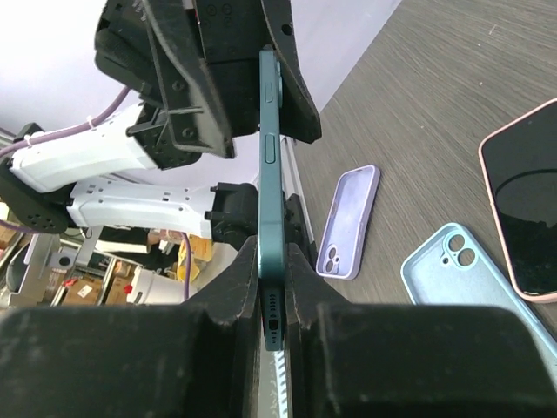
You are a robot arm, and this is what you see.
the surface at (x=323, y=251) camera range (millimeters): 470
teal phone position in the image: (x=271, y=200)
